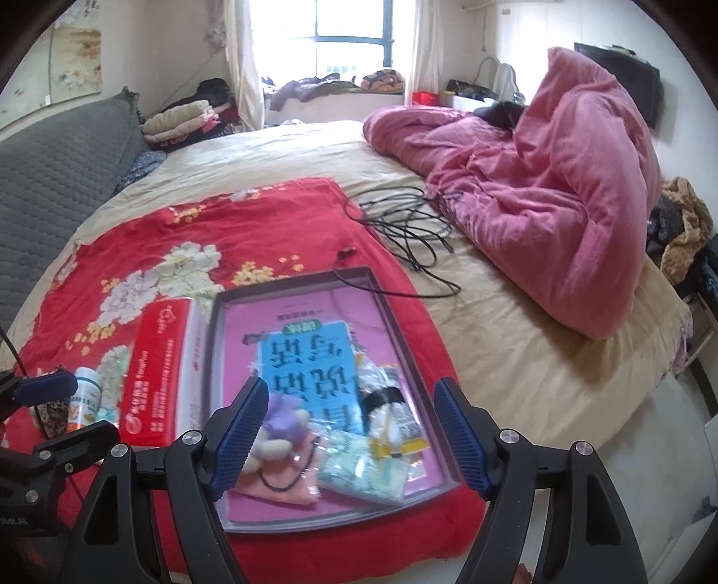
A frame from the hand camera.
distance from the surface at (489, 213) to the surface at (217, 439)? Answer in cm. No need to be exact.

roughly 51 cm

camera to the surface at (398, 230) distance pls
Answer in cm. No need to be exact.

Estimated at 53 cm.

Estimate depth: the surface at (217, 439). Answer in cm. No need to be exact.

7 cm from the camera.

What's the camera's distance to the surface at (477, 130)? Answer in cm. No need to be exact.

69 cm, roughly.

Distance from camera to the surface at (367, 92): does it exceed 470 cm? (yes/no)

no

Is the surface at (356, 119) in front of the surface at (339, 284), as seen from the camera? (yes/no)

no

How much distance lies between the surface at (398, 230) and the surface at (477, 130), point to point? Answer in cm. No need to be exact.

Around 54 cm, point to point.

